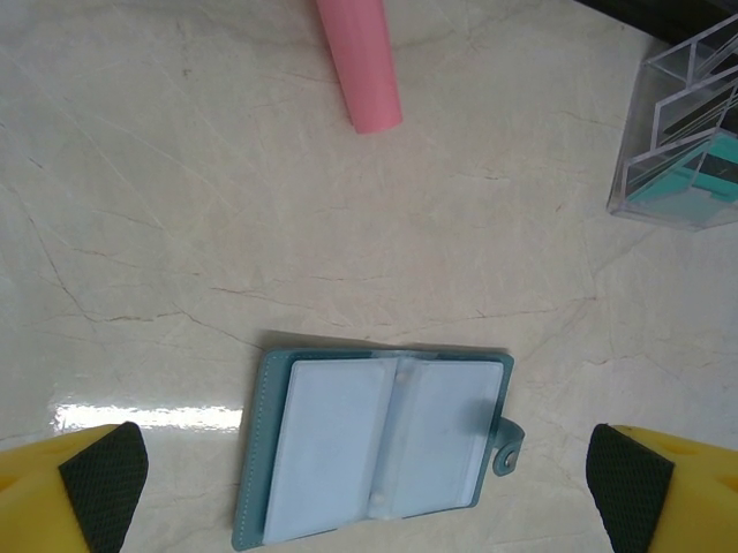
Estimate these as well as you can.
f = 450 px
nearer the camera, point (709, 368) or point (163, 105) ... Point (163, 105).
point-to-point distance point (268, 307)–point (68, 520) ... 0.142 m.
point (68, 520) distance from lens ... 0.070 m.
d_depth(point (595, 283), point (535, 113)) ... 0.053 m.
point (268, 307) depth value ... 0.210 m.
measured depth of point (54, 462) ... 0.072 m.
